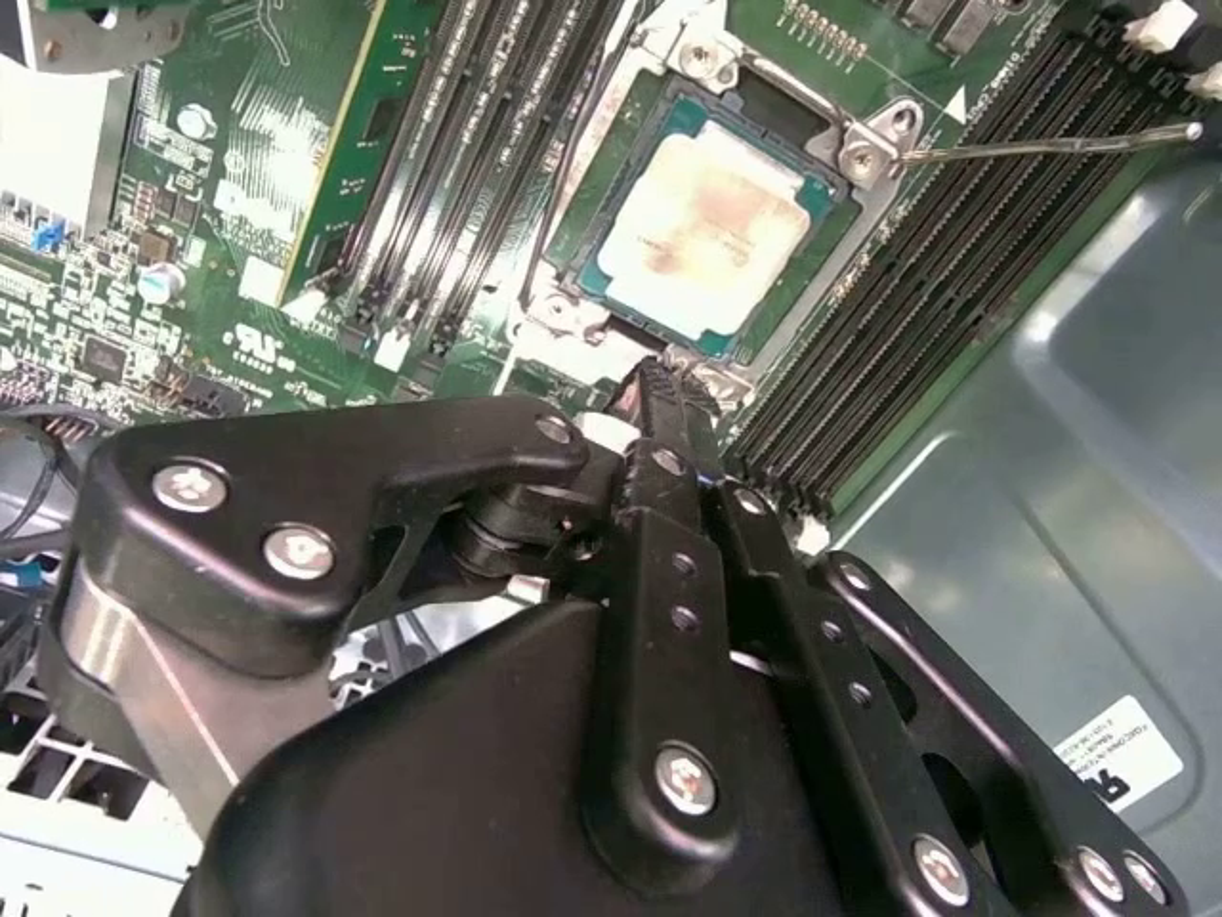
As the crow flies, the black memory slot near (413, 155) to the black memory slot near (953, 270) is 5.6 in.
